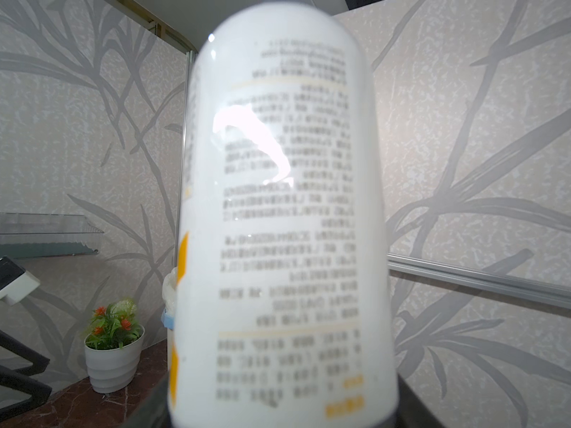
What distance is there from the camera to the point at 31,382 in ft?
0.786

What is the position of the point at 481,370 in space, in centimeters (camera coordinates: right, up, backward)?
(38.9, -29.1, -48.7)

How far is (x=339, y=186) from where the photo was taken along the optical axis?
5.9 cm

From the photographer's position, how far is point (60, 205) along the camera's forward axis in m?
0.596

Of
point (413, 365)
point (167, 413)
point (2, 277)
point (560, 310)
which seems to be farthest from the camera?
point (413, 365)

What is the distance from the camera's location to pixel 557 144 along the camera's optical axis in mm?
435

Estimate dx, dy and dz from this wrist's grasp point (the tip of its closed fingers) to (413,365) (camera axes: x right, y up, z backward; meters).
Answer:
(0.291, -0.267, -0.452)

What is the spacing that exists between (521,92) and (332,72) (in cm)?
60.0

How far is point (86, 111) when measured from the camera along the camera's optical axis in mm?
620

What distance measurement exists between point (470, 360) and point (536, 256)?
0.738 ft

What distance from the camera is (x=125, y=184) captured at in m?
0.722

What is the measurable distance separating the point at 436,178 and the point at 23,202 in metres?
0.926

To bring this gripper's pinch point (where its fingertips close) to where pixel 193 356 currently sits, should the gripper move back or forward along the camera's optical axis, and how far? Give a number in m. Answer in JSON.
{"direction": "back", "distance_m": 0.043}

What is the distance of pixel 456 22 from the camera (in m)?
0.500

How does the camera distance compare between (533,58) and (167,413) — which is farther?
(533,58)

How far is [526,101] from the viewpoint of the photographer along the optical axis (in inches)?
17.83

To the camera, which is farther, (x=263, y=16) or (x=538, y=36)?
(x=538, y=36)

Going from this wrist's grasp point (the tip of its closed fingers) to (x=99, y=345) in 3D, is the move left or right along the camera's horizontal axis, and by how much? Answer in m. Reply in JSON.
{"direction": "left", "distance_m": 0.438}

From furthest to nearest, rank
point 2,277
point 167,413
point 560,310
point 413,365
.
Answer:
point 413,365 > point 560,310 > point 2,277 > point 167,413

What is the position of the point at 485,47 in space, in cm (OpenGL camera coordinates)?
(38.5, 30.2, -47.9)

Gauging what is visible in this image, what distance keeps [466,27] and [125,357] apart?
1012 mm

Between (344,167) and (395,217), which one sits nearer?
(344,167)

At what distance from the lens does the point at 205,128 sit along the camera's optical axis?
0.064 m

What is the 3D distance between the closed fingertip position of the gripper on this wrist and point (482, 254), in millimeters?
556

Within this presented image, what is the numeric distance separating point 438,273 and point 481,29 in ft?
1.489

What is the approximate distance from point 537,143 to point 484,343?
36.6 cm

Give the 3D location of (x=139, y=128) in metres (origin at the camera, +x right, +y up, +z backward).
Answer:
(-0.455, 0.250, -0.737)
